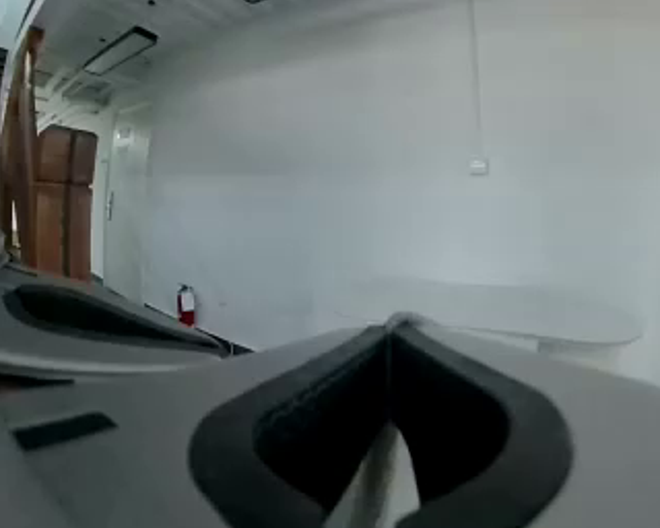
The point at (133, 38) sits 170.9 cm from the camera.
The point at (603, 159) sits 99.9 cm from the camera.
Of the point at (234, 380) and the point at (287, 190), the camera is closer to the point at (234, 380).
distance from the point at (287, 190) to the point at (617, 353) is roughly 177.7 cm
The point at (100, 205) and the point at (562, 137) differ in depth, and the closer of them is the point at (562, 137).
